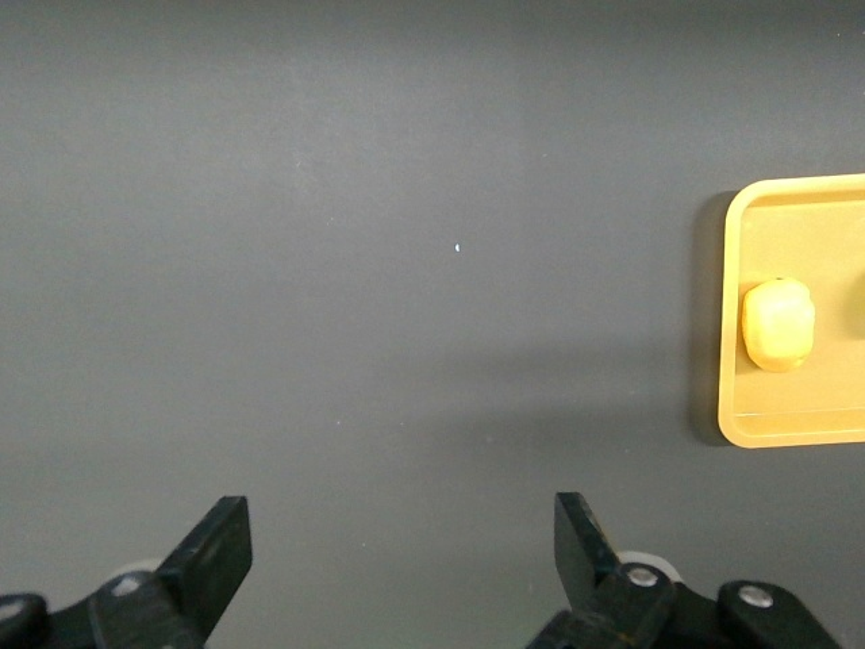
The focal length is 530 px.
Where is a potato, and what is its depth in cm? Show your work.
Location: (776, 325)
Edge pixels: (777, 279), (777, 372)
Span in the image = 372 - 279 = 93 px
True span ≈ 8.9 cm
Distance = focal length · true span / span in the image = 530 · 8.9 / 93 = 50.7 cm
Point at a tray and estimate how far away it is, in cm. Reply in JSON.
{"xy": [798, 425], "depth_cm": 53.5}
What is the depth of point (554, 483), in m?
0.55
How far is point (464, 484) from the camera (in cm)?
55.5
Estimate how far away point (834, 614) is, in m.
0.57
